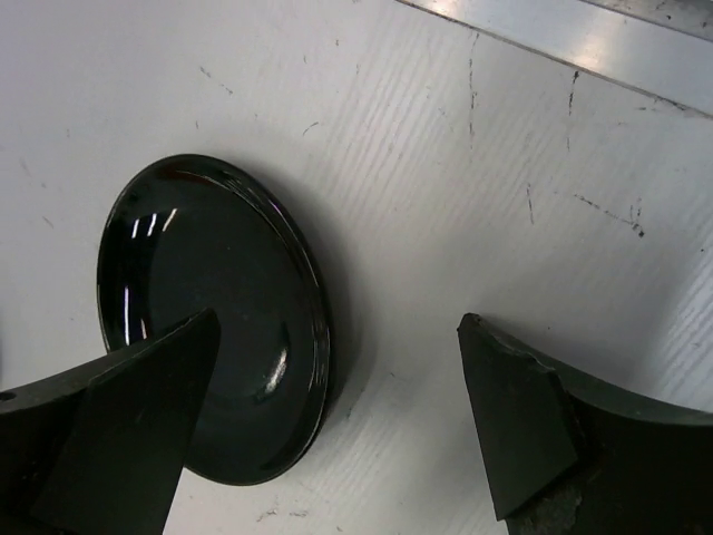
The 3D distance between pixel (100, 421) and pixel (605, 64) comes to 149mm.
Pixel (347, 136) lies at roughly 160mm from the camera.
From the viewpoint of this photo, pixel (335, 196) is 166mm away.
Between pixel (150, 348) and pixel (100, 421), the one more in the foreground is pixel (100, 421).
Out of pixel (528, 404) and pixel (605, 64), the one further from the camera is pixel (605, 64).
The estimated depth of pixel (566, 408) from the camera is 75mm.
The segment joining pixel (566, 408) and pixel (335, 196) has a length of 114mm.
